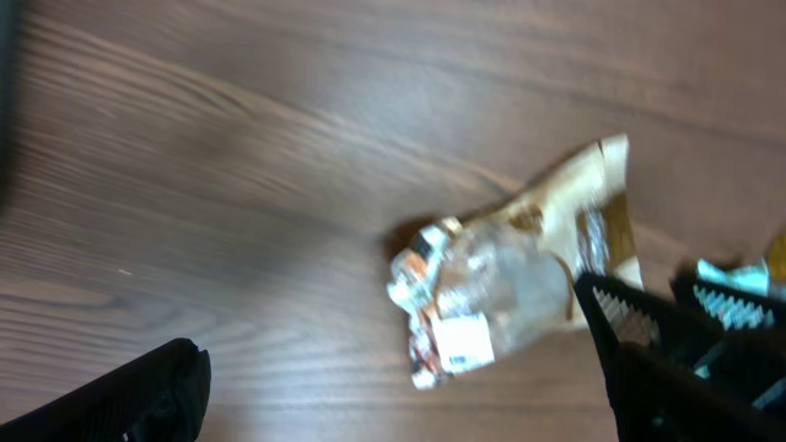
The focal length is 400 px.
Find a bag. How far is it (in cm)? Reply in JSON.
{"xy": [515, 283], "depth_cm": 30.4}
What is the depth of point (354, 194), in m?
0.292
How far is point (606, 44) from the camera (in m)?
0.307
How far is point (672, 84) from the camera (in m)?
0.327
